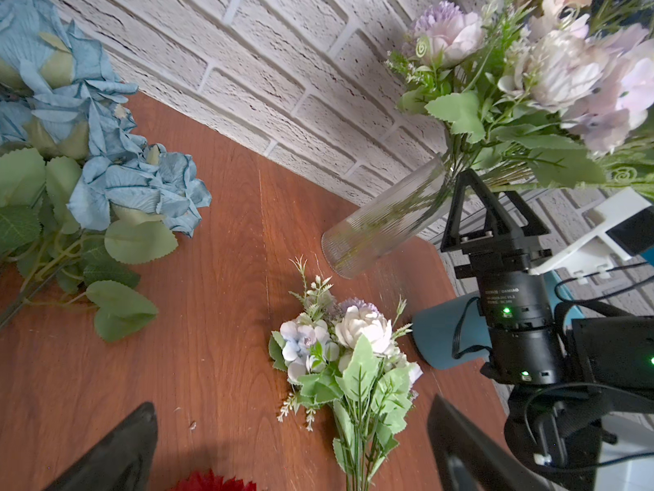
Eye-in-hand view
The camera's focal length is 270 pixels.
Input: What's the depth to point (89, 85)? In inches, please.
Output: 6.5in
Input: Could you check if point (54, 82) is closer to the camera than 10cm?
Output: no
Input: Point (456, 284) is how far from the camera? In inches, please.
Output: 32.3in
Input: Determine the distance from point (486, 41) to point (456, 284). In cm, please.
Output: 66.7cm
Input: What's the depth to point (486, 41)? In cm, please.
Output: 25.1cm
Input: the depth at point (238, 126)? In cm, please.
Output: 43.5cm
